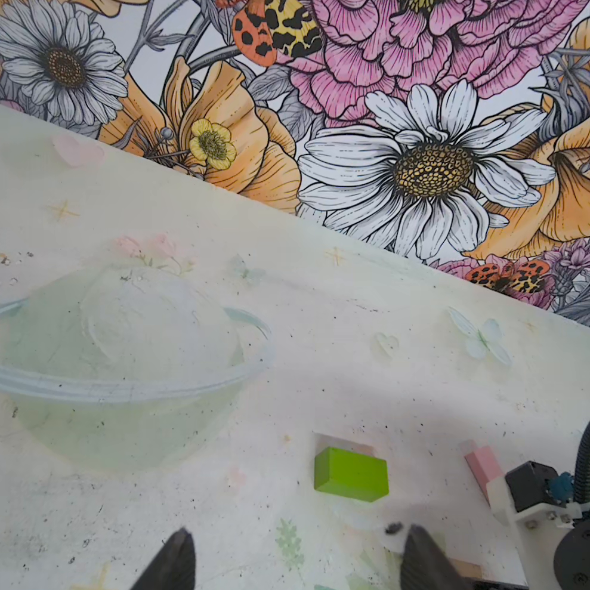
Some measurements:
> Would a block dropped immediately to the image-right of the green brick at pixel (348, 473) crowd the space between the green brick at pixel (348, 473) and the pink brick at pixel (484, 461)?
Yes
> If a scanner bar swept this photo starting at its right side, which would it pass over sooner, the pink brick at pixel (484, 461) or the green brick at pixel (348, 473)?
The pink brick
